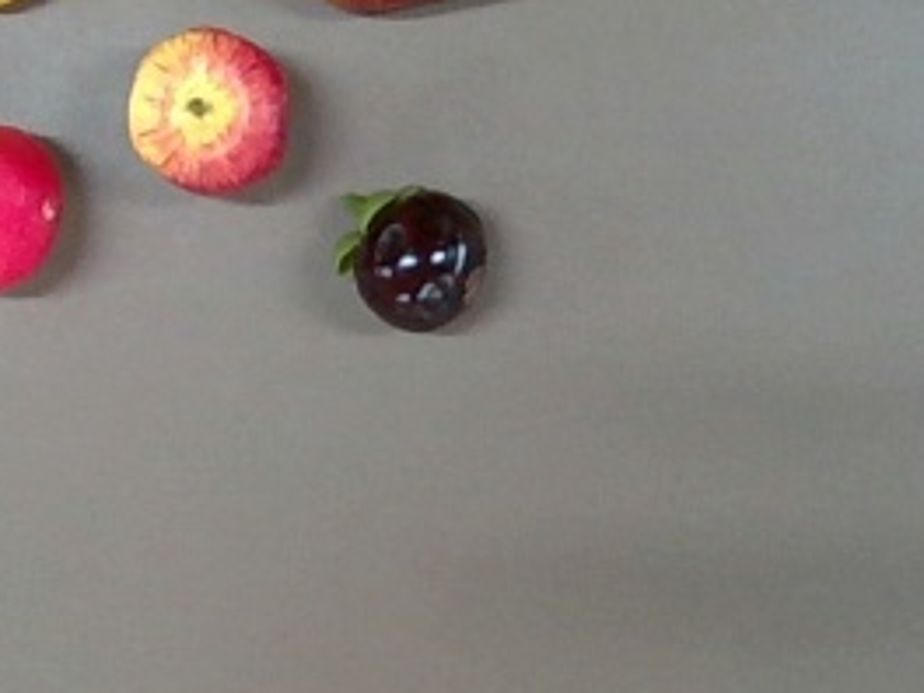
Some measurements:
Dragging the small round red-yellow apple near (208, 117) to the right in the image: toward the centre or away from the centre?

toward the centre

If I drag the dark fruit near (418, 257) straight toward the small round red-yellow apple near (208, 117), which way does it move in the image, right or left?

left

